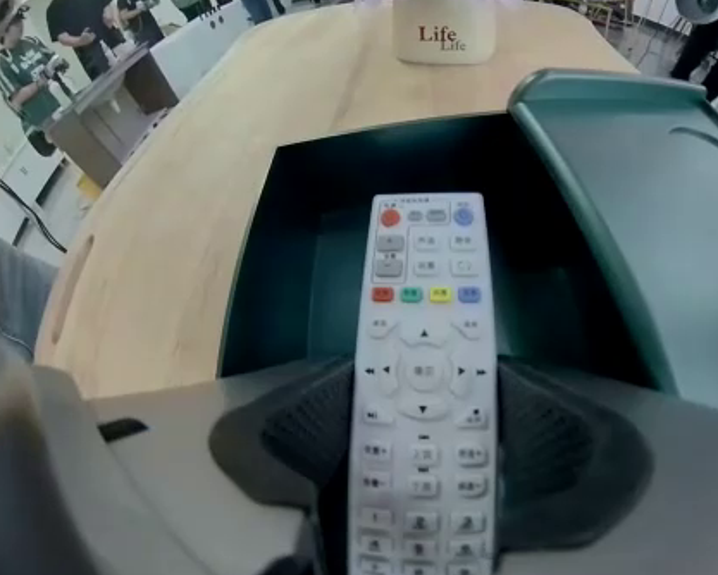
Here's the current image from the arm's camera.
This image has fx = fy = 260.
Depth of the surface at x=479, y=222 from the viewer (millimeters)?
93
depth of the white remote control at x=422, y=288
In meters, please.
0.10
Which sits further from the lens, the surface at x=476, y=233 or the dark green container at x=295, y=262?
dark green container at x=295, y=262
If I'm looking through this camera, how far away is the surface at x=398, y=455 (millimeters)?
81
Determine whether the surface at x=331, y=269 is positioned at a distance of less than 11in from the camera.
Yes.
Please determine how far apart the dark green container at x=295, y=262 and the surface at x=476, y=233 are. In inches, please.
3
